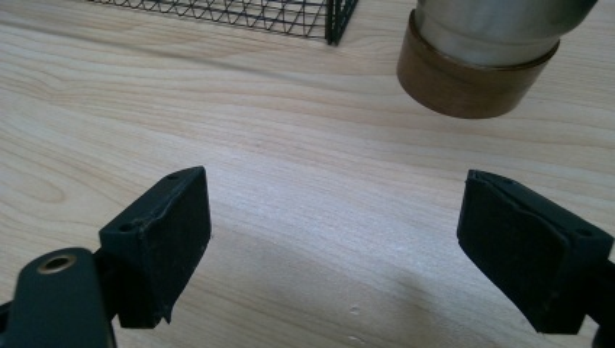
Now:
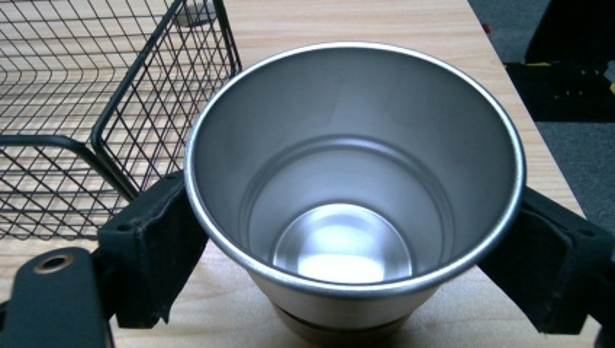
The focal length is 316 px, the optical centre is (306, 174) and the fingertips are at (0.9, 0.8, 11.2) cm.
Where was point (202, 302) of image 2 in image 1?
[346, 76]
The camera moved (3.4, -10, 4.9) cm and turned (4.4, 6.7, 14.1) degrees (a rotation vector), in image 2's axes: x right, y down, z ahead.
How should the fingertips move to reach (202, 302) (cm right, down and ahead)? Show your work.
Same point in image 1: (346, 76)
Lens distortion: small
With the camera's turn undone = (346, 76) rotated by (-4.4, -6.7, -14.1) degrees = (287, 100)
Shift in y = 100 - 302 = -202 px
Pixels from centre = 100 - 174 = -74 px
Depth = (focal length * move down - pixels from centre * move ahead) / shift = (316 * (-10) - (-74) * 4.9) / (-202) = (-3160 - (-362.6)) / (-202) = -2797.4 / (-202) = 13.8 cm
Right of the camera = (x - centre x) * depth / focal length = (202 - 306) * 13.8 / 316 = -4.5 cm
Down from the camera = (y - centre y) * depth / focal length = (302 - 174) * 13.8 / 316 = 5.6 cm
Offset = (right, down, depth) - fingertips = (-4.5, 5.6, 13.8) - (0.9, 0.8, 11.2) = (-5.4, 4.8, 2.6) cm
Between the fingers? no
